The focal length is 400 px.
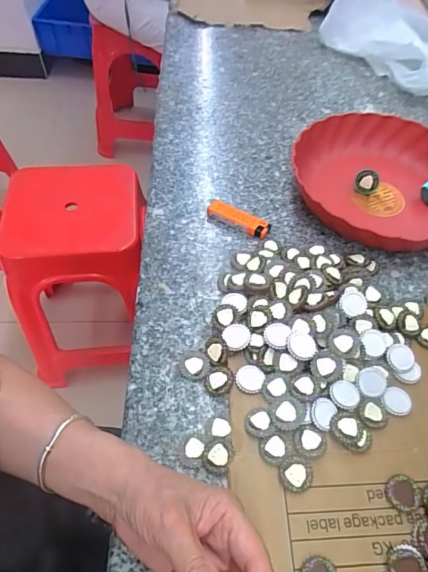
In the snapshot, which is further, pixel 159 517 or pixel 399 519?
pixel 399 519

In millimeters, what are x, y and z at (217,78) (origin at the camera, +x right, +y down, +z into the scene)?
(8, -354, 726)

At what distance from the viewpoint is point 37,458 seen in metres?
0.30

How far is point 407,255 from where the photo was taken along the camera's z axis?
1.579ft

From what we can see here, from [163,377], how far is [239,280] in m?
0.13

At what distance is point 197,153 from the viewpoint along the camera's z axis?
0.60 m

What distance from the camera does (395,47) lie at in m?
0.71

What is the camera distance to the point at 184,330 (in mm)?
414

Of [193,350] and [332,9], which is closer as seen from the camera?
[193,350]

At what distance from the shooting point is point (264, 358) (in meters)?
0.37

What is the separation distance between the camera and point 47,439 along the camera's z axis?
302 millimetres

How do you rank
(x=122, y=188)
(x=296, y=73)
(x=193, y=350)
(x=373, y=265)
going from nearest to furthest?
(x=193, y=350)
(x=373, y=265)
(x=296, y=73)
(x=122, y=188)

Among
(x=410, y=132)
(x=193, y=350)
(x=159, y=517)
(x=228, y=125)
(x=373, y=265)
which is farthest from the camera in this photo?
(x=228, y=125)

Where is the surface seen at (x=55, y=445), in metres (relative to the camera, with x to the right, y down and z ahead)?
(-0.119, 0.120, 0.299)

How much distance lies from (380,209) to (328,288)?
0.599 feet

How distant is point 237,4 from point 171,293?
820 mm

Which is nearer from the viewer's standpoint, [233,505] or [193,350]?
[233,505]

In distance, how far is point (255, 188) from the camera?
1.814ft

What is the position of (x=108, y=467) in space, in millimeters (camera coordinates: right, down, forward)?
(-77, 133, 287)

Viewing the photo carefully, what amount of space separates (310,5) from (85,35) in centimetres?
149.6

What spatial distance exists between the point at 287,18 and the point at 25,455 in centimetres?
100.5

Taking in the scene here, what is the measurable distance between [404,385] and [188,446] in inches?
8.26

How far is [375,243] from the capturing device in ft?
1.53
